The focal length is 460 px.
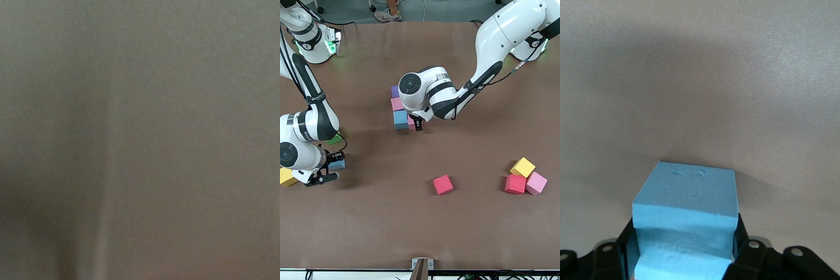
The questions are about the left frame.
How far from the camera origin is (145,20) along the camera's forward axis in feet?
0.576

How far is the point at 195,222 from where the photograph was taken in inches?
6.63

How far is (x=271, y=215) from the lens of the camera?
0.529 feet

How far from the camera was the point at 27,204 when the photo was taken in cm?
18.6

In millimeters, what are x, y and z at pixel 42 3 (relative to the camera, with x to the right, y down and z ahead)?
(-36, -51, 186)

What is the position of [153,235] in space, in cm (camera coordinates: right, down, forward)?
(0.5, 3.7, 17.2)

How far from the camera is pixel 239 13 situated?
167 mm

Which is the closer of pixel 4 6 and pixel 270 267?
pixel 270 267

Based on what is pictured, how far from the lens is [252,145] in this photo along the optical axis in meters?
0.164

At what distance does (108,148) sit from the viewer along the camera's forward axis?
178 millimetres

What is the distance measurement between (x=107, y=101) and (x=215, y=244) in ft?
0.222

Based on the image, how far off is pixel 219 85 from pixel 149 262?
7.2 centimetres

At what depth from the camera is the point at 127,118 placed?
17.6 cm

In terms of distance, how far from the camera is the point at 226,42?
0.550ft

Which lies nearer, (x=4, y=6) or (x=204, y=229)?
(x=204, y=229)

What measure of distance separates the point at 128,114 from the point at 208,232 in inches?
2.11

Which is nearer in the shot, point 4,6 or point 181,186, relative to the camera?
point 181,186

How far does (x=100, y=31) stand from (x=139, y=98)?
0.029 metres

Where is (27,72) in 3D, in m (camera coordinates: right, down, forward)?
(-0.043, -0.025, 0.187)

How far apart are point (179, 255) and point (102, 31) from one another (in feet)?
0.293
